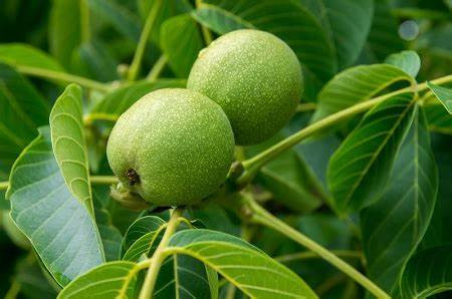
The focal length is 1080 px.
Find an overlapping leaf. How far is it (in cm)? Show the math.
Pixel: (401, 208)
Endpoints: (379, 284), (421, 109)
Apparent size = √((421 - 379)² + (284 - 109)²) = 180 px
Physical size ≈ 7.6 cm
Distance = focal length × physical size / apparent size = 1080 × 7.6 / 180 = 45.6 cm
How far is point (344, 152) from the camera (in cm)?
44.3
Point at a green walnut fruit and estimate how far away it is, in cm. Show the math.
Pixel: (172, 146)
Endpoints: (107, 158), (233, 136)
Apparent size = √((233 - 107)² + (158 - 136)²) = 128 px
Physical size ≈ 4.6 cm
Distance = focal length × physical size / apparent size = 1080 × 4.6 / 128 = 38.8 cm
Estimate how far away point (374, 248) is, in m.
0.462
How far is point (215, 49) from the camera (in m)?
0.420
